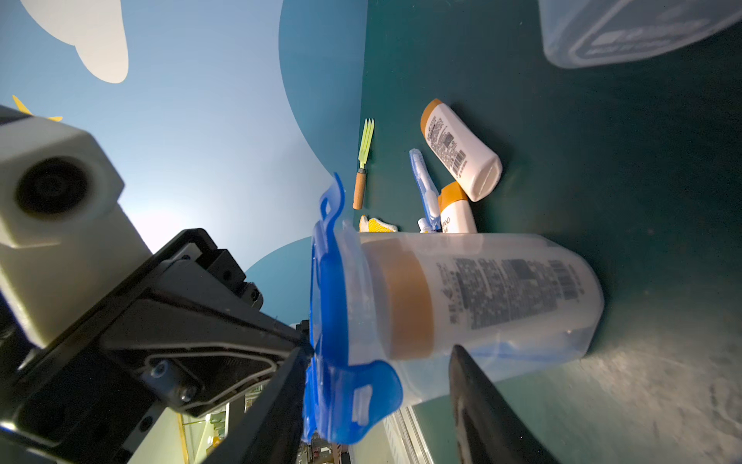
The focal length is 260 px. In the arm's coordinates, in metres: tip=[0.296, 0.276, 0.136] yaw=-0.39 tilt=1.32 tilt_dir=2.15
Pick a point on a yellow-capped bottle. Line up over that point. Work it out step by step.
Yellow-capped bottle: at (482, 293)
Spot straight below the gripper: (373, 365)
Error right in the image ≈ -0.004 m
Error up in the image ≈ 0.021 m
Image right, in the arm's axes = (cos(yaw), sin(yaw)) = (cos(-0.39), sin(-0.39)) = (0.925, -0.380)
Image up, in the arm's axes = (-sin(yaw), cos(yaw)) = (0.380, 0.925)
Move = error right × image right + error up × image up = -0.004 × (0.925, -0.380) + 0.021 × (0.380, 0.925) = (0.004, 0.021) m
New position = tip + move = (0.296, 0.276) + (0.004, 0.021) = (0.300, 0.297) m
Distance to move = √(0.004² + 0.021²) = 0.021 m
Already lined up (within 0.02 m)? 0.021 ≥ 0.02, so no
